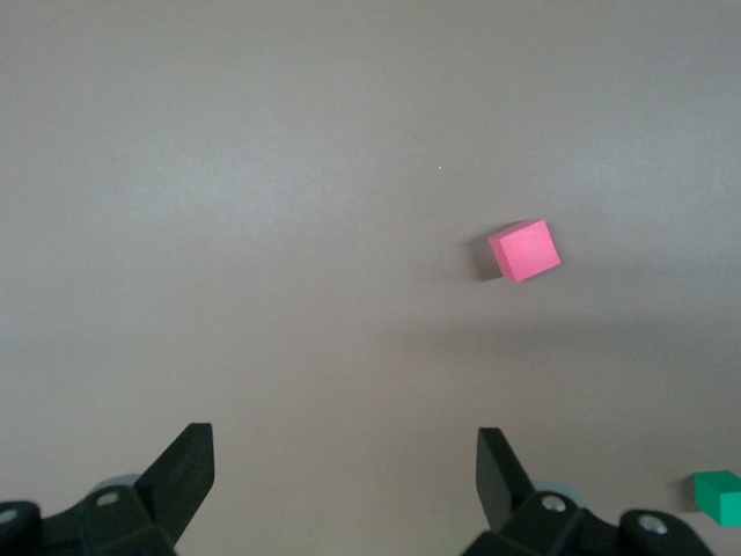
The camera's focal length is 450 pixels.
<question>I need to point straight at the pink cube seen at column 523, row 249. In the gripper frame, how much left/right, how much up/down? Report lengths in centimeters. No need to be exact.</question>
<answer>right by 19 centimeters; up by 7 centimeters</answer>
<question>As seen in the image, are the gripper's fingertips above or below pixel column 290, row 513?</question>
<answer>above</answer>
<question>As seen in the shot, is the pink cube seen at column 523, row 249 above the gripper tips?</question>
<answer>yes</answer>
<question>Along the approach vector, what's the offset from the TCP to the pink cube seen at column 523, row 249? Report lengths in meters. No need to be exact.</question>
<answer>0.39 meters</answer>
